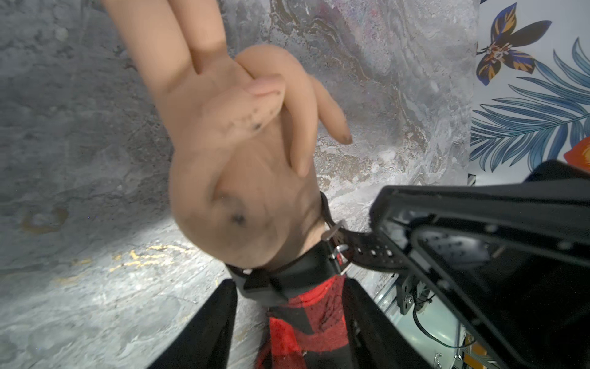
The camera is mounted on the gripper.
pixel (202, 315) or pixel (128, 302) nearer to camera
Reply in plain English. -> Pixel (202, 315) is closer to the camera.
Okay, pixel (116, 188) versus pixel (335, 144): which one's closer to the camera? Reply in plain English. -> Looks like pixel (116, 188).
How far is pixel (192, 302) located from pixel (371, 152), in cm? Reply in plain English. -> I get 21.7cm.
Measure the straight-line distance from pixel (116, 188) to pixel (128, 302). [cm] Reply in plain English. -> Around 6.2cm.
What's the distance between pixel (247, 320) and pixel (202, 315), in cm? Reply in plain English. -> Straight line: 11.6cm.
So how far away from us is pixel (192, 302) in this picture, in cm? Reply in plain English. -> Around 13.9cm.
